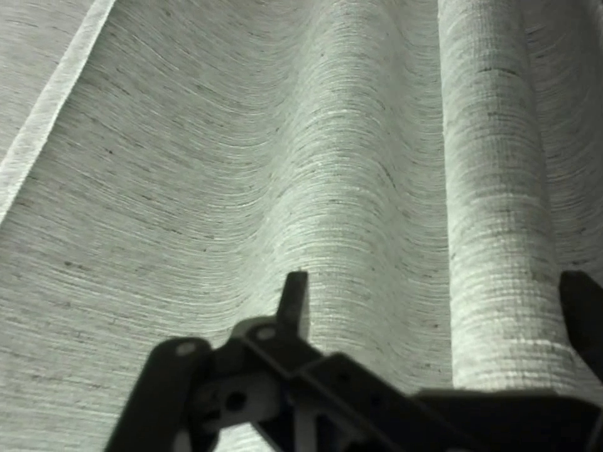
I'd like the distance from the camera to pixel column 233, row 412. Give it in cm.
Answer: 11.6
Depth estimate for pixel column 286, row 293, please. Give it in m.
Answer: 0.140
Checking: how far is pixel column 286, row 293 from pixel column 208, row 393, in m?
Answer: 0.039
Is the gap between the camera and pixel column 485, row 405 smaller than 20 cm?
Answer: Yes
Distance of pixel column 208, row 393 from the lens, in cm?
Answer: 11.0
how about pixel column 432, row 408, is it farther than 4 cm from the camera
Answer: Yes
